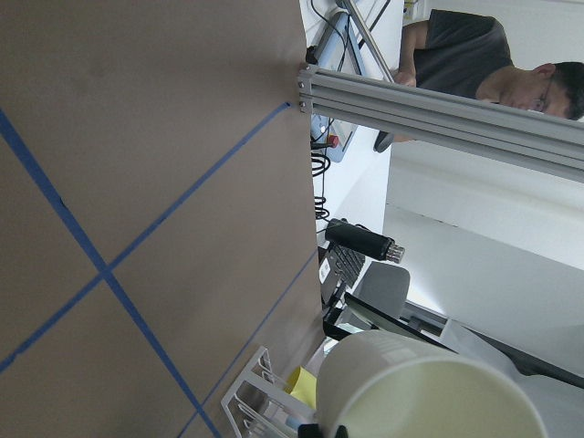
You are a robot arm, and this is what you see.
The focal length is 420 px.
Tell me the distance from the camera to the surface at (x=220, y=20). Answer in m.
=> Approximately 0.448 meters.
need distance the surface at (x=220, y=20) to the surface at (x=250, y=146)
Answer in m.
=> Approximately 0.169 meters.
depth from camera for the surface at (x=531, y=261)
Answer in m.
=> Approximately 2.255 meters.
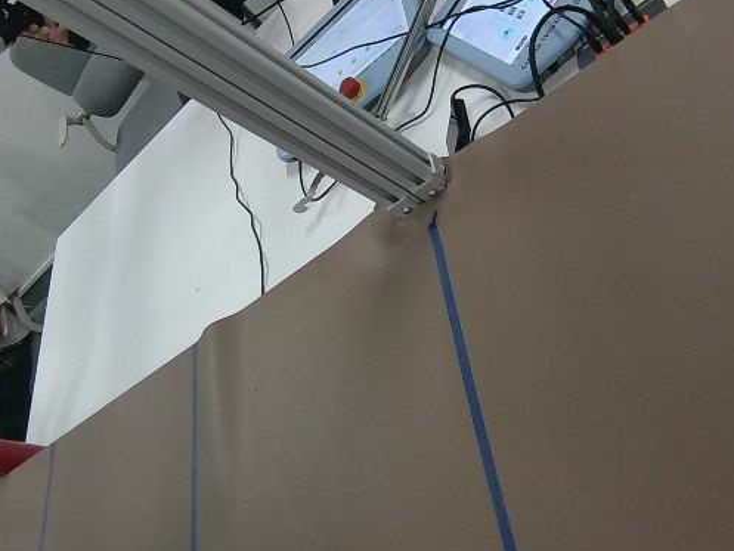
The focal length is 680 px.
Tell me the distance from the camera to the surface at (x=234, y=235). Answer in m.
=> Approximately 1.124 meters.
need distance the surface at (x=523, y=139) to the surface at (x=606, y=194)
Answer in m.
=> Approximately 0.105 meters.
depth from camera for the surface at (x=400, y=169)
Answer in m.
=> Approximately 0.618 meters.
